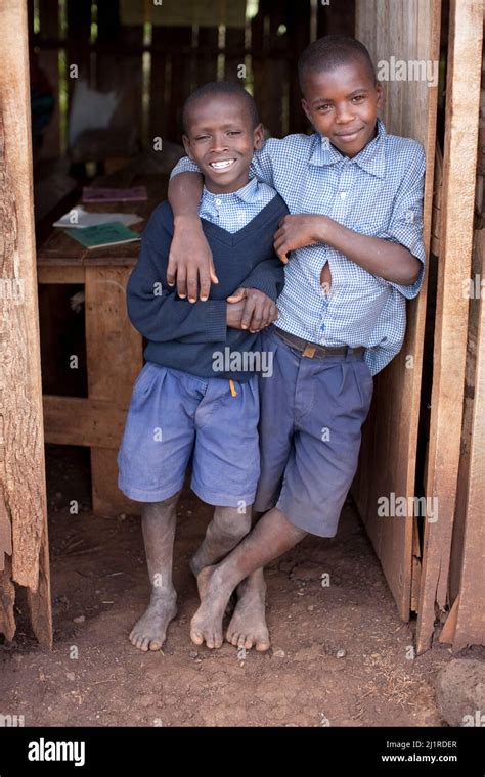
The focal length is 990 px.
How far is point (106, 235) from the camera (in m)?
4.19
